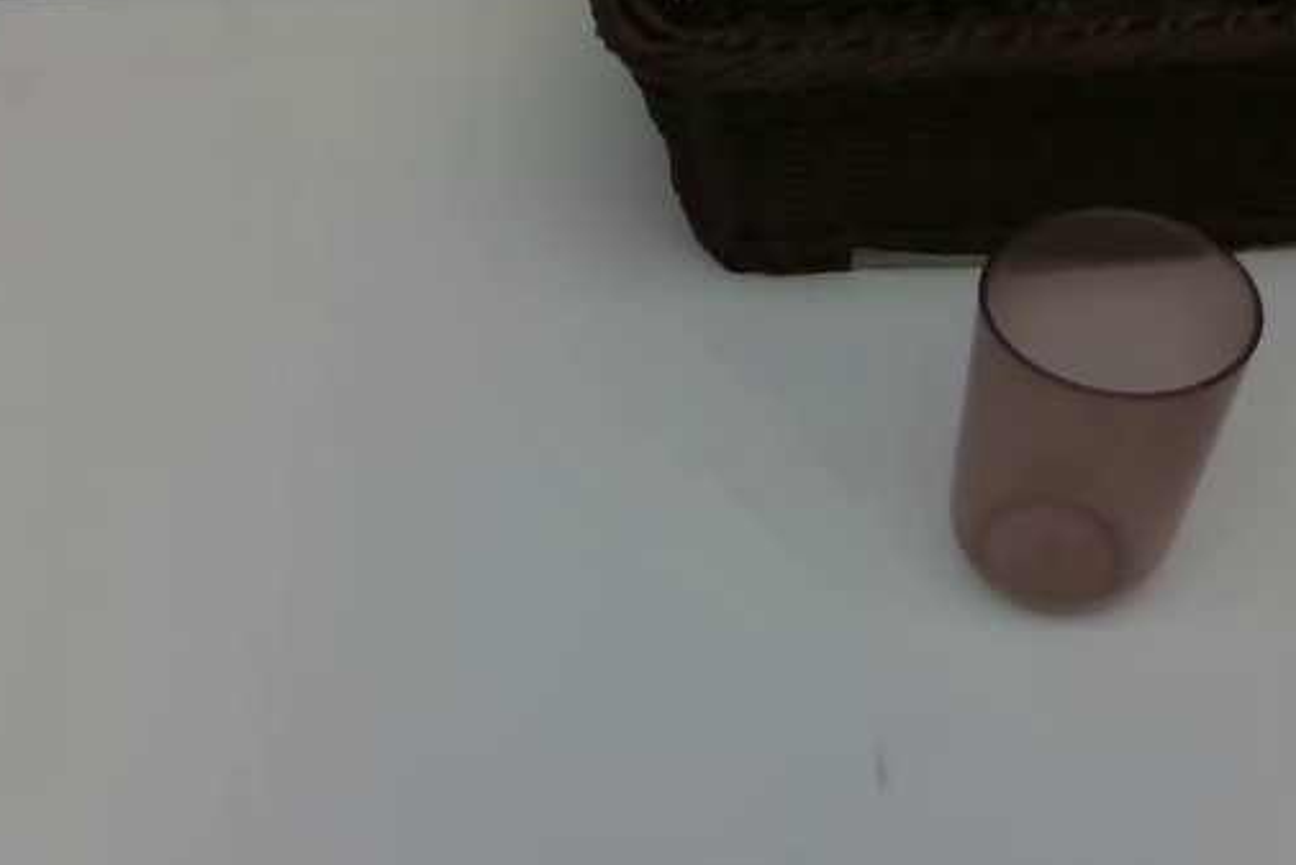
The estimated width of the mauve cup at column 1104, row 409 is 66 millimeters.
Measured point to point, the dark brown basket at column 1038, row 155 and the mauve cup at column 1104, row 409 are 151 millimeters apart.
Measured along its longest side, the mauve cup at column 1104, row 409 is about 112 millimeters.
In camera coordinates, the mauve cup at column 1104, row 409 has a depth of 375 millimeters.
